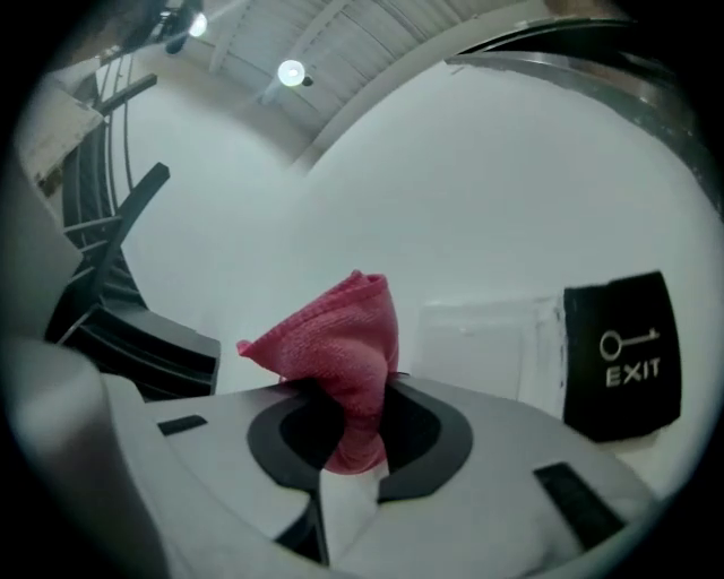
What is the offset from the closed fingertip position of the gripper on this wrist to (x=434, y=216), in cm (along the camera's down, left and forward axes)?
(-12.1, -7.7, 4.8)

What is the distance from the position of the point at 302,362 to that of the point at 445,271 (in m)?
0.114

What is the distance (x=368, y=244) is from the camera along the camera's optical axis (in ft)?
0.706

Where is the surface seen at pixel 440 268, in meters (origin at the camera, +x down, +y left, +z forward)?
(-0.014, -0.061, 0.128)

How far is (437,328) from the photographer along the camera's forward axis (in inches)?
4.25

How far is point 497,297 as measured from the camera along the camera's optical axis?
0.290 ft

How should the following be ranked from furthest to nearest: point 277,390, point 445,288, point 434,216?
point 434,216 → point 445,288 → point 277,390

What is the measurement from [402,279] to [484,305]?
0.074 meters

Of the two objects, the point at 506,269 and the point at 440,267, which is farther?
the point at 440,267

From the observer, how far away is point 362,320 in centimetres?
8.0

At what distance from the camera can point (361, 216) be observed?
261mm

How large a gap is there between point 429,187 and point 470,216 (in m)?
0.079

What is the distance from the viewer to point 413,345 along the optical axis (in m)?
0.116

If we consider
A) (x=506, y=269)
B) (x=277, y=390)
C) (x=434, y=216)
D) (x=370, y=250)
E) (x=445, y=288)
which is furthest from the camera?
(x=370, y=250)

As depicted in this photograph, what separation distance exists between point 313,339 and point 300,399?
0.028 m

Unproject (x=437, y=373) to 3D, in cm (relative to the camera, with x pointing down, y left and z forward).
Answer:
(5.5, -4.6, 9.5)

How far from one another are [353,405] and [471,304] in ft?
0.298

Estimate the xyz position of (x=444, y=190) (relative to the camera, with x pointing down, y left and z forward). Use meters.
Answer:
(-0.102, -0.086, 0.159)

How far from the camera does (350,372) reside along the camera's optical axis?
0.073 meters

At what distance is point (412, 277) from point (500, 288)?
71 millimetres

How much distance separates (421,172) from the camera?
202mm

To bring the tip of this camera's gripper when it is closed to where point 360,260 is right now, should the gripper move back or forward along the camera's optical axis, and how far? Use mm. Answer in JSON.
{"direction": "forward", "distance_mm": 106}

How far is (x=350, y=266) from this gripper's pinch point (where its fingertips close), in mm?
141

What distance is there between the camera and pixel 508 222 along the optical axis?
100mm

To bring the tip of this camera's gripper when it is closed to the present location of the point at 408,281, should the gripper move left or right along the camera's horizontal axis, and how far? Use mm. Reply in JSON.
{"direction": "right", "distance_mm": 47}

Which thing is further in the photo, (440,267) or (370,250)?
(370,250)
